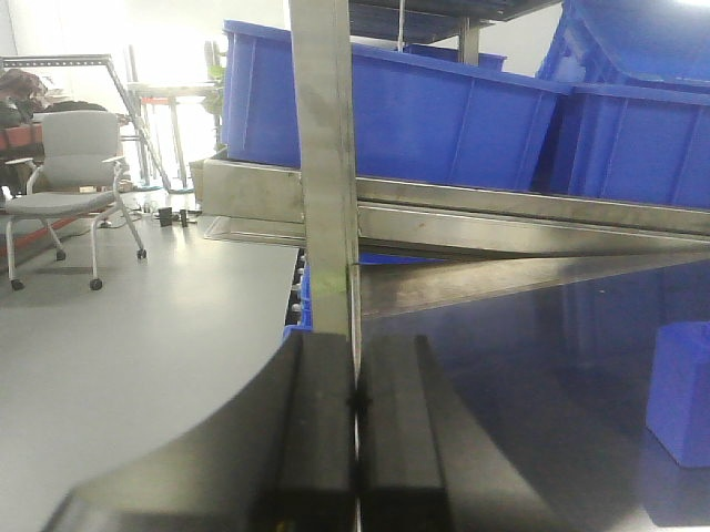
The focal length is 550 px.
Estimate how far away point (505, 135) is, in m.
0.76
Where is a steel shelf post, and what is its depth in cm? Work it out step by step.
Location: (327, 166)
Opposite edges: (302, 191), (355, 188)
Size in the image = √((355 − 302)² + (191 − 188)²) = 53 px
Real size ≈ 6.1 cm
Depth = focal length × real size / size in the image = 550 × 6.1 / 53 = 63.3 cm
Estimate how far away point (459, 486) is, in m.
0.07
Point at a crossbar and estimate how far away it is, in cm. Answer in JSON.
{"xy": [499, 212], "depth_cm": 70.6}
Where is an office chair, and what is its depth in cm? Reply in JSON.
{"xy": [67, 166], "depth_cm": 270.0}
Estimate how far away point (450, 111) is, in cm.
74.0
